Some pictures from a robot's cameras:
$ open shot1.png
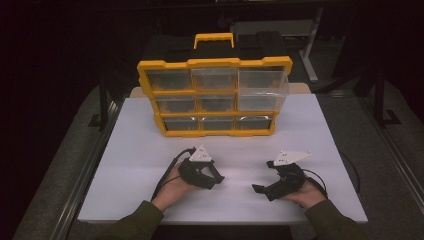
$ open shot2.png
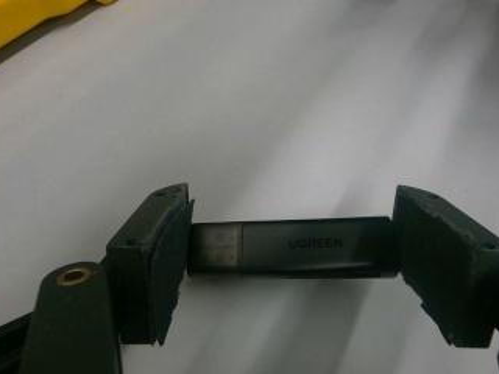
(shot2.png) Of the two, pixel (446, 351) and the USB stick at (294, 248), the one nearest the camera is the USB stick at (294, 248).
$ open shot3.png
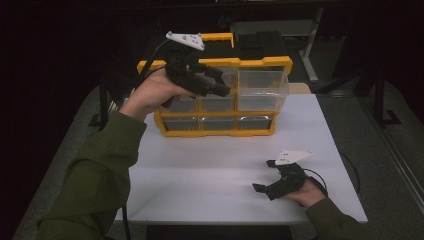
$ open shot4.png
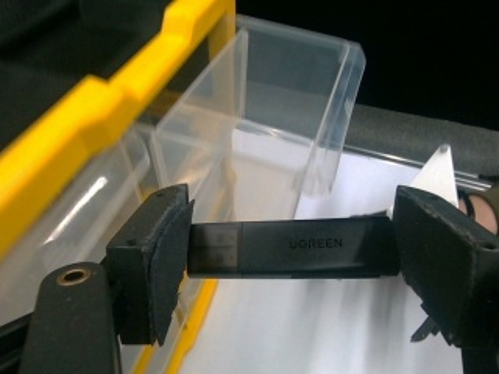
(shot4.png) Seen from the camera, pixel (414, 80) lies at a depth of 138.1 cm.
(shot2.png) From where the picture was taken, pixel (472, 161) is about 14.5 cm away.
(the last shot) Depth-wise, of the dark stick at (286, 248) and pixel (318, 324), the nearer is the dark stick at (286, 248).
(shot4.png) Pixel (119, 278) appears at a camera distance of 6.8 cm.
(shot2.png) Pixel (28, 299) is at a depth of 11.0 cm.
